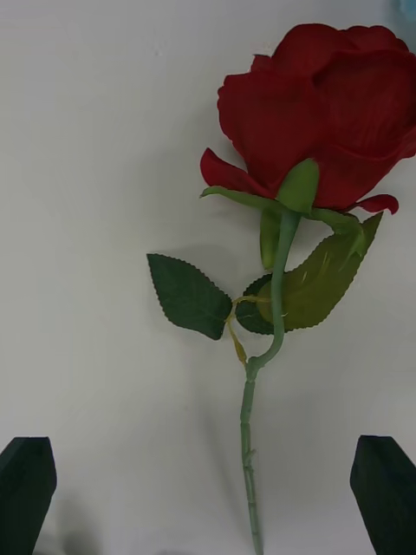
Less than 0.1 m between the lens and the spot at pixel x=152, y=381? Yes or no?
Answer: no
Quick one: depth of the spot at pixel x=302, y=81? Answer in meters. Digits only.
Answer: 0.109
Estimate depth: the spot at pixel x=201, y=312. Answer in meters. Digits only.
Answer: 0.171
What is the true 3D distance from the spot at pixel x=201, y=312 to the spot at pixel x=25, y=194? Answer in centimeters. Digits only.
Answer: 10.4
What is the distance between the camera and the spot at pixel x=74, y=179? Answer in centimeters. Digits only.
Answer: 16.6
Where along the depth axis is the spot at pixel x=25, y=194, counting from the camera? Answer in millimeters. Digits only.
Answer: 165
